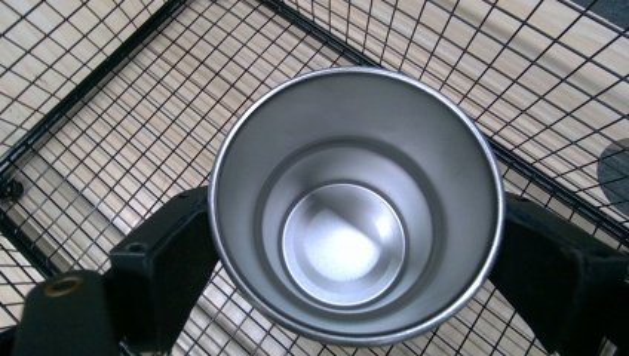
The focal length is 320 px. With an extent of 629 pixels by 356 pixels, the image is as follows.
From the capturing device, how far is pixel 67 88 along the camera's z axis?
8.16 inches

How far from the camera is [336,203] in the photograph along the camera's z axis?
0.386 feet

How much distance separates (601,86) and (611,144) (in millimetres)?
37

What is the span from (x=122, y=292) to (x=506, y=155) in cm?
19.2

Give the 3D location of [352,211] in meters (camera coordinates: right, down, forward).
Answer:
(0.014, 0.012, 0.117)

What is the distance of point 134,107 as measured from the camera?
19.9 cm

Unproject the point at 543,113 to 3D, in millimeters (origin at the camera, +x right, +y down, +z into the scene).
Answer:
(135, -38, 189)

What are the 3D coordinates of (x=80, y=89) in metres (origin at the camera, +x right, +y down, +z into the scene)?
(-0.146, -0.055, 0.200)

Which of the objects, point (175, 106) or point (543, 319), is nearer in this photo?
point (543, 319)

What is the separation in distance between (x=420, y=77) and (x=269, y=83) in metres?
0.093

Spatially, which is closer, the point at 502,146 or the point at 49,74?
the point at 502,146

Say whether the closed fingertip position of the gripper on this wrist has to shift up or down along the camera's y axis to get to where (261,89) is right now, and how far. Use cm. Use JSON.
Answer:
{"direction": "up", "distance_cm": 6.1}

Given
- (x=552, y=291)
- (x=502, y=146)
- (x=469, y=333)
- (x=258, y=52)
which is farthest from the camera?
(x=258, y=52)

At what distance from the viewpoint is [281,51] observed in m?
0.207

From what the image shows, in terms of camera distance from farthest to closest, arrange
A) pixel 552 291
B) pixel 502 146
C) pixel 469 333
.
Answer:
1. pixel 502 146
2. pixel 469 333
3. pixel 552 291

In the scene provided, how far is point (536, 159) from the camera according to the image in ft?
0.578

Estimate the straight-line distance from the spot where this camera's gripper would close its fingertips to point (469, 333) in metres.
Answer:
0.109

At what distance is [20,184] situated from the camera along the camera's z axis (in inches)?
7.31

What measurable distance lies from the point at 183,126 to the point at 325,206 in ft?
0.399

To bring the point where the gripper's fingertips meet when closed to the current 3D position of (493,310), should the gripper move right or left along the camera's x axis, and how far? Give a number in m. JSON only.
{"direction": "right", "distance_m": 0.082}

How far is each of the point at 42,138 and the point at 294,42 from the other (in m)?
0.166

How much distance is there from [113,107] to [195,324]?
0.460 ft

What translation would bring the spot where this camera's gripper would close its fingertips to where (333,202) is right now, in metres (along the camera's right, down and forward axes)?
(-0.002, 0.002, 0.006)

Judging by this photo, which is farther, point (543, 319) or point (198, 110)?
point (198, 110)

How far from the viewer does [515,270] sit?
0.073m

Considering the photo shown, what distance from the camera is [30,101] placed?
0.206 m

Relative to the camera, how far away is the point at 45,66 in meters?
0.212
